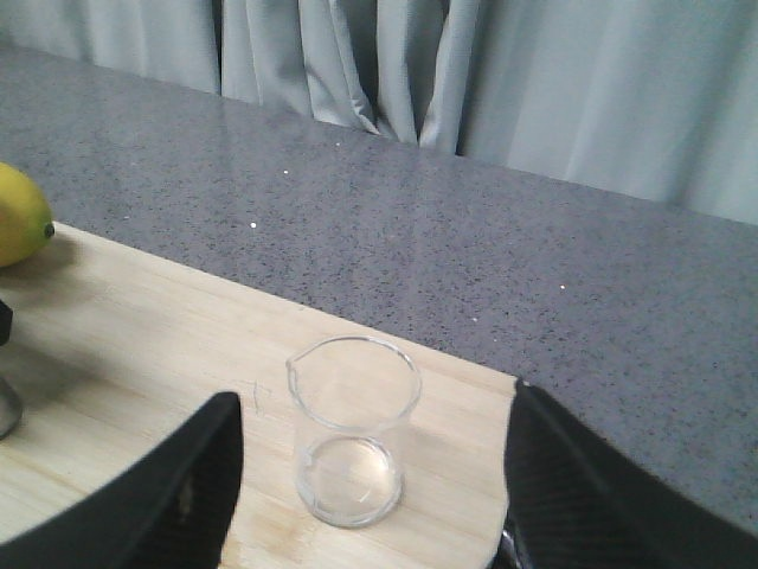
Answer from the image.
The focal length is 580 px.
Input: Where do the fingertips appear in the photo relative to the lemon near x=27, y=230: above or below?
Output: below
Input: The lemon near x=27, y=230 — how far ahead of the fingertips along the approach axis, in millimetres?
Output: 219mm
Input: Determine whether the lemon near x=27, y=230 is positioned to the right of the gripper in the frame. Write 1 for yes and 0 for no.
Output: 0
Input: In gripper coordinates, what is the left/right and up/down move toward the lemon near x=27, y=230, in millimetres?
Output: left by 196mm and down by 23mm
